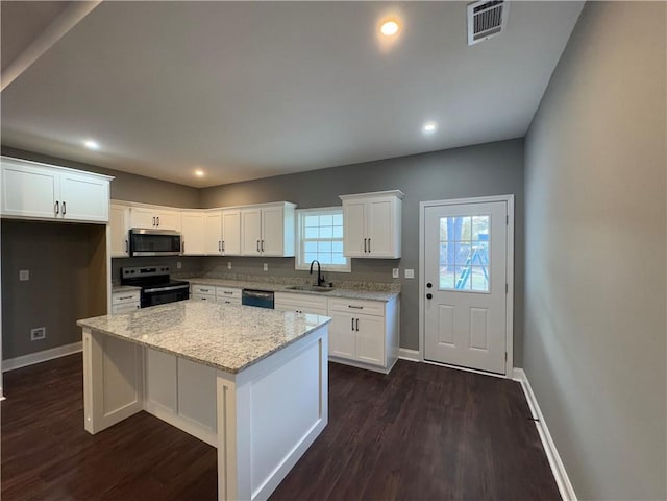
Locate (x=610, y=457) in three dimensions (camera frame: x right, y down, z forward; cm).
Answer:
(119, 89, 118)

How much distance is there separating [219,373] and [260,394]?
0.29 metres

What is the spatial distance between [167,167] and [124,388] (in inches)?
125

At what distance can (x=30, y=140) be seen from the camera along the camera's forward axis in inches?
124

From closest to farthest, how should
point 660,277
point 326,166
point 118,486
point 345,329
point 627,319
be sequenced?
point 660,277 < point 627,319 < point 118,486 < point 345,329 < point 326,166

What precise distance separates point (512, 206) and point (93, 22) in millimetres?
3807

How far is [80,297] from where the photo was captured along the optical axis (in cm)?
391

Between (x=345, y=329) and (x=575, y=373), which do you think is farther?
(x=345, y=329)

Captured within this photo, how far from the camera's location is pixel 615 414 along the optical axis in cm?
114

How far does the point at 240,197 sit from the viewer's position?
518cm

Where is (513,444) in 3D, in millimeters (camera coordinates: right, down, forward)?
(1371, 1474, 2104)

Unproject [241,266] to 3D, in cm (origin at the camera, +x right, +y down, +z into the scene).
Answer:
(-173, 30, 518)

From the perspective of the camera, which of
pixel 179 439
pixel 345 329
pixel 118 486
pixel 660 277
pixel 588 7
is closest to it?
pixel 660 277

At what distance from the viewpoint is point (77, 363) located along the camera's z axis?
11.4ft

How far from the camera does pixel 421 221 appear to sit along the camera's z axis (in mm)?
3609

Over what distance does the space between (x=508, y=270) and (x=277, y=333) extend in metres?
2.73

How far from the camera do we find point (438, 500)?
64.5 inches

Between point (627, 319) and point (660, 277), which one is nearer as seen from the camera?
point (660, 277)

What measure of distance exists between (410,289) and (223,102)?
2979 mm

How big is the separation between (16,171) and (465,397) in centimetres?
517

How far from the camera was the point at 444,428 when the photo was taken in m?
2.29

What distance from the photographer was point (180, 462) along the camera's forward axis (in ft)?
6.28

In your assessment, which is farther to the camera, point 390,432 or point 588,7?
point 390,432
